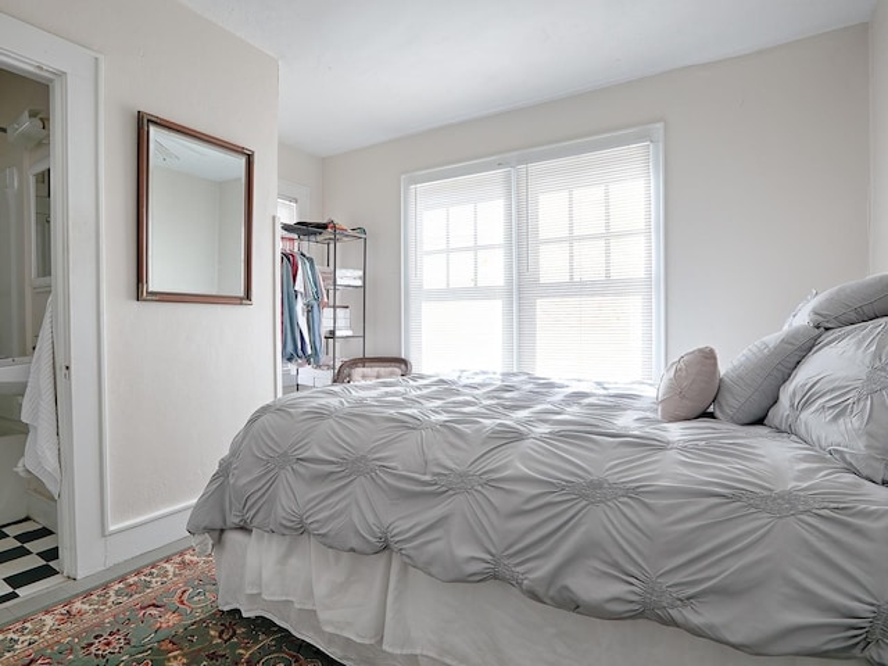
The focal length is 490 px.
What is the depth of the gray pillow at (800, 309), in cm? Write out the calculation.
Edge pixels: (815, 289), (782, 329)
Actual size ≈ 17.2 cm
Size in the image = √((815 - 782)² + (329 - 289)²) = 52 px
Distance from the camera = focal length × actual size / size in the image = 490 × 17.2 / 52 = 162.1 cm
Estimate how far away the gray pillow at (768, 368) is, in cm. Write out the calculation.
Edge pixels: (802, 324), (734, 423)
Actual size ≈ 35.2 cm
Size in the image = √((802 - 734)² + (423 - 324)²) = 120 px
Distance from the camera = focal length × actual size / size in the image = 490 × 35.2 / 120 = 143.7 cm
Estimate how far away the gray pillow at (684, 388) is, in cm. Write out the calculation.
Edge pixels: (689, 351), (689, 420)
Actual size ≈ 21.6 cm
Size in the image = 420 - 351 = 69 px
Distance from the camera = focal length × actual size / size in the image = 490 × 21.6 / 69 = 153.4 cm
